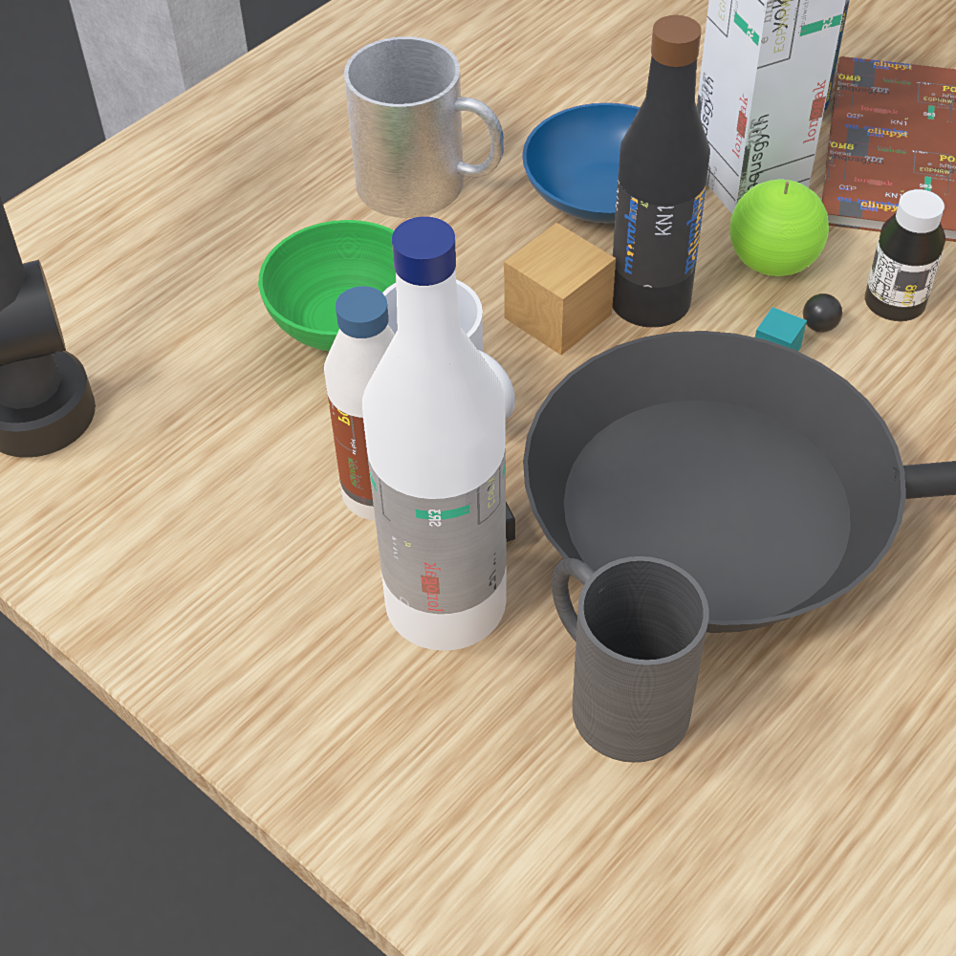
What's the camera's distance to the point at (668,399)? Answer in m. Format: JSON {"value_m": 1.032}
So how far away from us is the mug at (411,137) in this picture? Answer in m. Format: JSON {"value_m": 1.105}
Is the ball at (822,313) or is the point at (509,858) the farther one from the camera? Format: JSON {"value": "ball at (822,313)"}
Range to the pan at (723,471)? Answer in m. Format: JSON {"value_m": 0.993}
